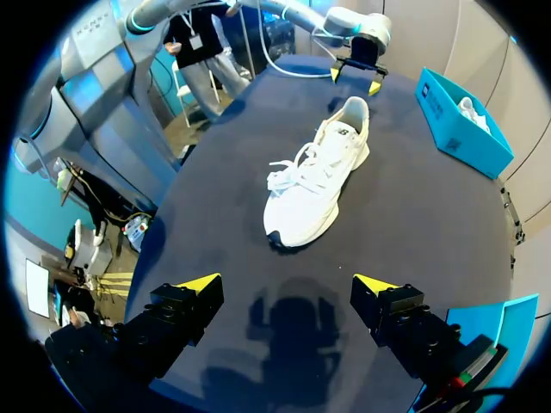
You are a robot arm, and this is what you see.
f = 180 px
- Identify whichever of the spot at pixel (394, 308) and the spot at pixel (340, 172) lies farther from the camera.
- the spot at pixel (340, 172)
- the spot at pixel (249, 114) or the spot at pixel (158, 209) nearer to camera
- the spot at pixel (158, 209)
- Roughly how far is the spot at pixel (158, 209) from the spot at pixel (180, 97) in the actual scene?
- 183.7 centimeters
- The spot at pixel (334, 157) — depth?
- 25.8 centimeters
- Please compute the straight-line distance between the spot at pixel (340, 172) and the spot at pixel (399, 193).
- 15.2 centimeters
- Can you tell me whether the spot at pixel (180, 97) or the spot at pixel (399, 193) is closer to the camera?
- the spot at pixel (399, 193)
